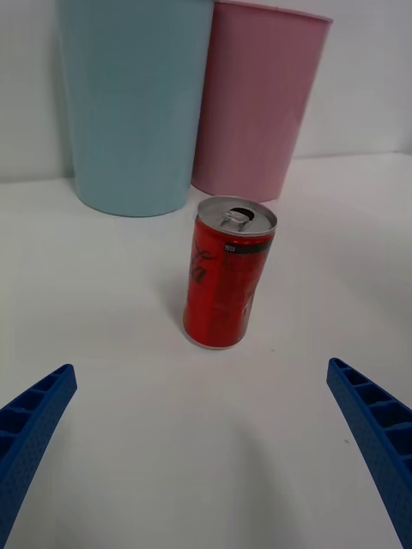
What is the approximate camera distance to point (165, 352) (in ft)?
0.811

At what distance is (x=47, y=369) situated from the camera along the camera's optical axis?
224 millimetres

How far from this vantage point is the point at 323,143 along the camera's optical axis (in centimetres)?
69.9

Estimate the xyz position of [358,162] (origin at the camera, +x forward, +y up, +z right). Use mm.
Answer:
(732, 249, 335)

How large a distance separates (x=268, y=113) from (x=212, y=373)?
0.336 meters

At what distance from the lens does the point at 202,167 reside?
1.589ft

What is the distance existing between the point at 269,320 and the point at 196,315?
7.8 centimetres

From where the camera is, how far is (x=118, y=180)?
386 millimetres

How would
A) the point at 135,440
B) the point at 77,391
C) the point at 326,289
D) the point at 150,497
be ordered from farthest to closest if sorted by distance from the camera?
the point at 326,289
the point at 77,391
the point at 135,440
the point at 150,497

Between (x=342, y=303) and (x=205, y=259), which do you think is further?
(x=342, y=303)

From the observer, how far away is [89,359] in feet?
0.769

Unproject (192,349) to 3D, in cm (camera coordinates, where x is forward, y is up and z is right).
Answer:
(25.2, -5.5, -0.9)

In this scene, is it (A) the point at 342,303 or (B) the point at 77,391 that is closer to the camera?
(B) the point at 77,391

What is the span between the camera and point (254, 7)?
0.352m

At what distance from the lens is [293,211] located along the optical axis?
0.487 metres

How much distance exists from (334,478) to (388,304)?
19.9 centimetres

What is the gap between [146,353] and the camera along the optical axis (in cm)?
24.5

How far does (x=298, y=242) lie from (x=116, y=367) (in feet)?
0.899

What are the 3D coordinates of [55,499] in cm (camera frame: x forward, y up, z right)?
(16.1, -10.8, -7.2)

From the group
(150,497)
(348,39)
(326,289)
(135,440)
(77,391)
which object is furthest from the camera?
(348,39)

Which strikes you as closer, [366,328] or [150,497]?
[150,497]

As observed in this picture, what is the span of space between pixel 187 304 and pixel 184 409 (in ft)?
0.247

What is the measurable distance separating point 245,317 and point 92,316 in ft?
0.400
